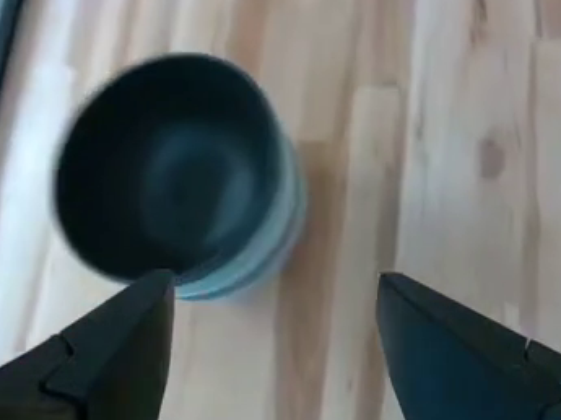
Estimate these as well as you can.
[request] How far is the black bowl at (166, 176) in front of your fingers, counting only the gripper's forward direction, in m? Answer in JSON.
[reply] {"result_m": 0.257}
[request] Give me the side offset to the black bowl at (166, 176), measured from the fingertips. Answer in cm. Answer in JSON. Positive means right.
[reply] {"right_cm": -6.1}
